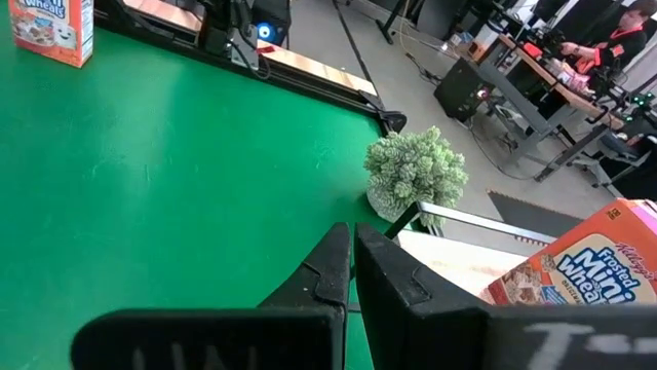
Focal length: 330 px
Operator: Depth of the point at 390,341 from the viewer (mm)?
Robot: 68
Operator: what depth is the point at 491,126 at
I need it in mm.
Robot: 3690
Operator: What's the distance to the point at 609,101 from the camera position (mm)?
Robot: 2916
